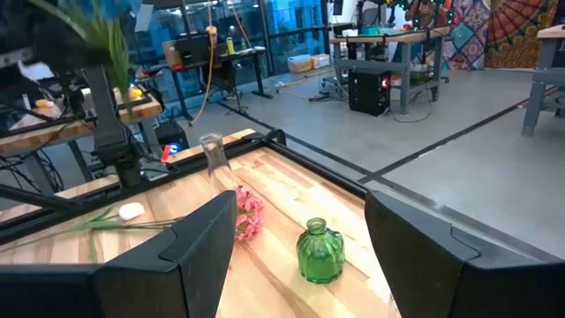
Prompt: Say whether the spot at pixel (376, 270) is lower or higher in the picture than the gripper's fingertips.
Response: The spot at pixel (376, 270) is lower in the picture.

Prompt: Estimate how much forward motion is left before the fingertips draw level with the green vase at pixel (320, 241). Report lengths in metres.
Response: 0.217 metres.

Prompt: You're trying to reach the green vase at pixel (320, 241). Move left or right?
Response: I'm going with right.

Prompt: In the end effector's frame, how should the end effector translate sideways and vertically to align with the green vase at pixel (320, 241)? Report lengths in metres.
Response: It's 0.041 metres to the right and 0.181 metres down in the gripper's frame.

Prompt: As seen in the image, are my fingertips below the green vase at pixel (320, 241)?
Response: No.

